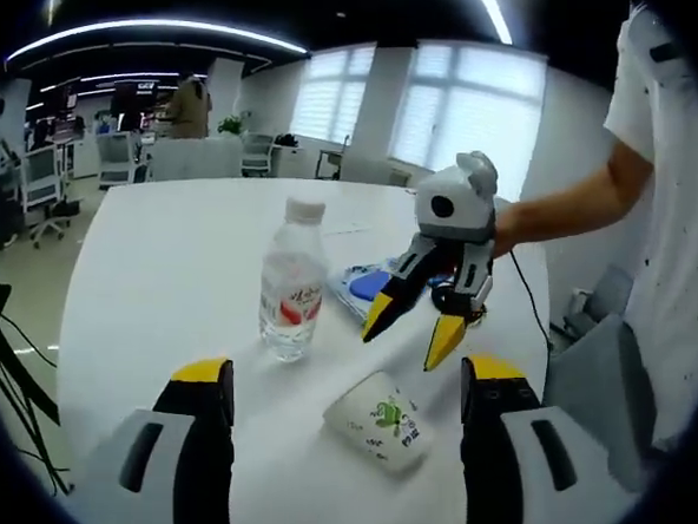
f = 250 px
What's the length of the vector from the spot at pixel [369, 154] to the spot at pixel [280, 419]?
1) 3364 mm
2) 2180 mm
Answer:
1)
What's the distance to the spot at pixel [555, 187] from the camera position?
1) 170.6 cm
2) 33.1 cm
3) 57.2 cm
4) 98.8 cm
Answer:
1)
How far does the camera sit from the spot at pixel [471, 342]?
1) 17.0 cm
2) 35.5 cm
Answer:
2)
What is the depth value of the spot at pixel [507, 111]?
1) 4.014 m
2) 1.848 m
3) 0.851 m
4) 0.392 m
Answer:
2)
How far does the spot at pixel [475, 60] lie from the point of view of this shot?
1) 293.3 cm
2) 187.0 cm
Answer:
2)
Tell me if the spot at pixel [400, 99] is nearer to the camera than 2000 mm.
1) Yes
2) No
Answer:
2)
